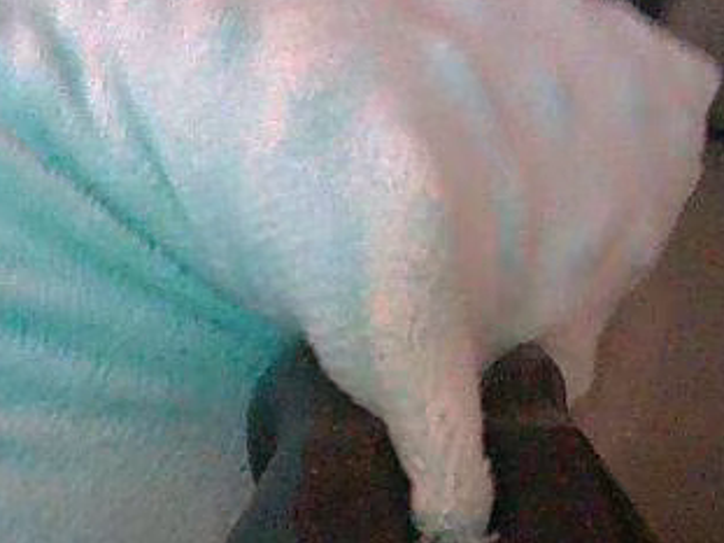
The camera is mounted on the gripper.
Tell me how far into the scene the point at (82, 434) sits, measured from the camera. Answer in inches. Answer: 3.9 in.
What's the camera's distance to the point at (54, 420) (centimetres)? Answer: 9.9 cm.
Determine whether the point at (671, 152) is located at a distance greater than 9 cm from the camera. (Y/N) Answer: Y.
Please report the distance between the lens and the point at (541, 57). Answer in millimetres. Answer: 124 mm.
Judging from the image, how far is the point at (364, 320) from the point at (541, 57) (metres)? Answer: 0.062 m.
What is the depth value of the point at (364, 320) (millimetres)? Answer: 75 mm.
